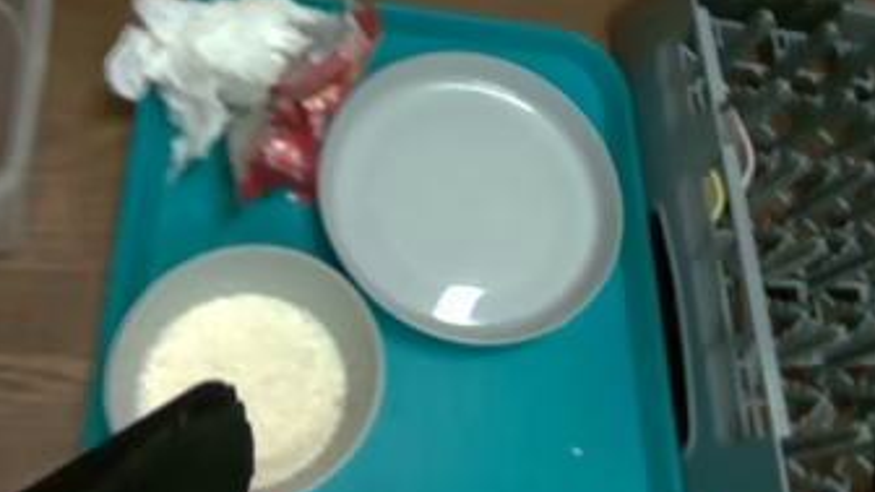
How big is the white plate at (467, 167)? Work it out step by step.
True span ~ 18.5 cm
Edge pixels: (321, 197), (618, 197)
Span in the image = 618 - 321 = 297 px
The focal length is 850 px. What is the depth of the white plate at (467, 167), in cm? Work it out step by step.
Distance = focal length * true span / span in the image = 850 * 18.5 / 297 = 52.9 cm
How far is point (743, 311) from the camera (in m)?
0.458
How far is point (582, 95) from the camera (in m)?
0.588
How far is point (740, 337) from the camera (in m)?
0.455
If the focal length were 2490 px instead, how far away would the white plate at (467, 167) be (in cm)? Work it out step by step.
Distance = focal length * true span / span in the image = 2490 * 18.5 / 297 = 155.1 cm
